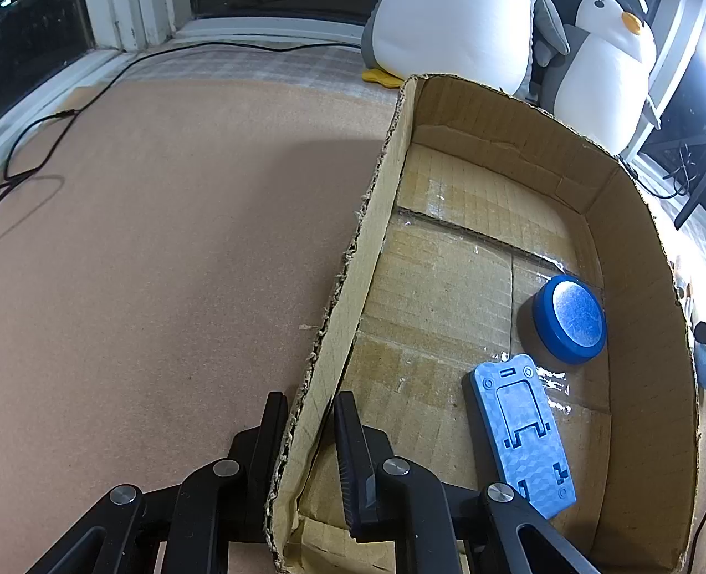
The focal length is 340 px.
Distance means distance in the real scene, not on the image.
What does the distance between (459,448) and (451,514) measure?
0.06m

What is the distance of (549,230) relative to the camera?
206 mm

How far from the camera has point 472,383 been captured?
13.6cm

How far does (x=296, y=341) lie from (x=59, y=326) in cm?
12.8

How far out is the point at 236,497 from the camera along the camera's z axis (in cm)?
6.6

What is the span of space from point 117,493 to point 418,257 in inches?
6.41

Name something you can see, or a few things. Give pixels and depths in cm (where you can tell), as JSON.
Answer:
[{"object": "blue phone stand", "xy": [520, 434], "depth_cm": 12.2}, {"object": "blue round tin", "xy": [570, 326], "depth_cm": 15.0}, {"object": "cardboard box", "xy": [373, 257]}]

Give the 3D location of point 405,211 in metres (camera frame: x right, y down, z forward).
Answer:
(0.031, -0.043, 0.191)

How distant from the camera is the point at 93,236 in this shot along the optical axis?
15.9 cm

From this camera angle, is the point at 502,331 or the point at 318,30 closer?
the point at 502,331

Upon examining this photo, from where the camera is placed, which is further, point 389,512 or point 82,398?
point 82,398

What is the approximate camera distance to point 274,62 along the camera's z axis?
1.030ft

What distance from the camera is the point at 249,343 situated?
0.465 feet

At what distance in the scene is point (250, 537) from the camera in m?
0.06

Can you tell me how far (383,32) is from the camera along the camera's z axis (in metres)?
0.27

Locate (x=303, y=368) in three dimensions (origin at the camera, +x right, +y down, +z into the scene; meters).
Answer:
(-0.021, 0.034, 0.140)

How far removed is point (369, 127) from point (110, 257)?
204mm
